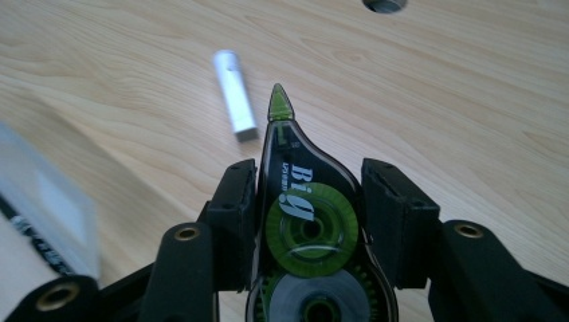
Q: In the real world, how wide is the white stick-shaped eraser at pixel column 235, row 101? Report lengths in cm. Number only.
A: 1.9
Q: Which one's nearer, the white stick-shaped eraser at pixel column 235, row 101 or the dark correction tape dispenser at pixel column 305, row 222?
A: dark correction tape dispenser
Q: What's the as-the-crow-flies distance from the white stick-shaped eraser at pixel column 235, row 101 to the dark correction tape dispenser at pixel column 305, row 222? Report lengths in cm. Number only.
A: 18.0
